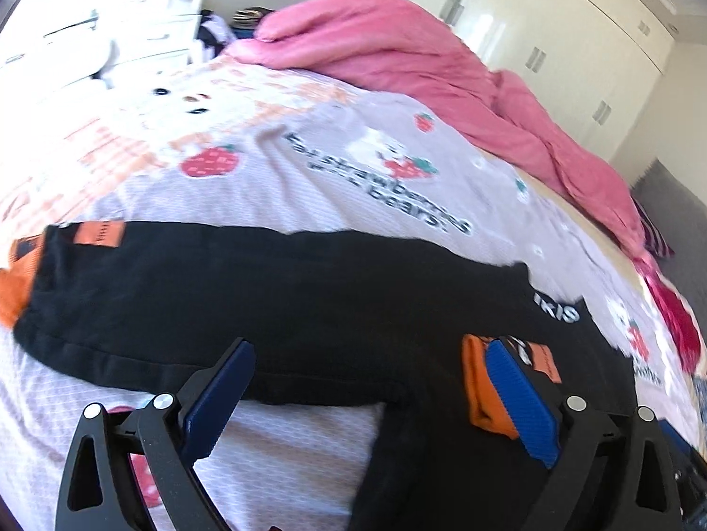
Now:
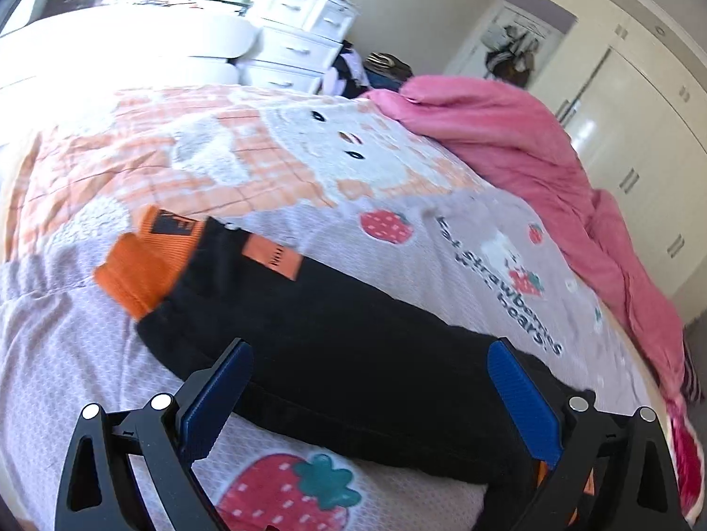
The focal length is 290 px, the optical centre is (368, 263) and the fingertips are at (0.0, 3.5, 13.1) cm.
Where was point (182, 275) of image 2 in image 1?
[33, 281]
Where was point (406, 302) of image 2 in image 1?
[234, 225]
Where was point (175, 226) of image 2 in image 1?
[27, 246]
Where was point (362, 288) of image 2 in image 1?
[183, 229]
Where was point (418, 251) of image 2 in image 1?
[250, 173]
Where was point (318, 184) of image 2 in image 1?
[150, 153]
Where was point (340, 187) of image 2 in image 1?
[174, 146]
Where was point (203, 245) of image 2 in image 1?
[45, 250]
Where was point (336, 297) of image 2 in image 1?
[153, 247]
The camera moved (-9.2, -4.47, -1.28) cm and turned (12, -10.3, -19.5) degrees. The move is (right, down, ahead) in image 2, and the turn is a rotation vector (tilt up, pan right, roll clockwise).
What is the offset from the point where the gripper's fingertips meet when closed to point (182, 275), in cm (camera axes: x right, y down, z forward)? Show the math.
Same point in image 1: (33, 281)
Lens distortion: too large to triangulate
Depth by eye ≈ 14.7 cm
Right of the camera ≈ -11.1 cm
Down from the camera ≈ 0.7 cm
Offset = (right, down, depth) - fingertips = (-11.1, 0.7, 14.7) - (0.0, 3.5, 13.1) = (-11.1, -2.8, 1.6) cm
Between the fingers? no
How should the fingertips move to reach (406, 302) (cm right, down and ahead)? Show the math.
Same point in image 1: (234, 225)
Lens distortion: too large to triangulate
Depth by eye ≈ 24.2 cm
Right of the camera = (x - centre x) * depth / focal length = (406 - 368) * 24.2 / 290 = 3.2 cm
Down from the camera = (y - centre y) * depth / focal length = (302 - 263) * 24.2 / 290 = 3.3 cm
Offset = (right, down, depth) - fingertips = (3.2, 3.3, 24.2) - (0.0, 3.5, 13.1) = (3.2, -0.2, 11.1) cm
Between the fingers? no
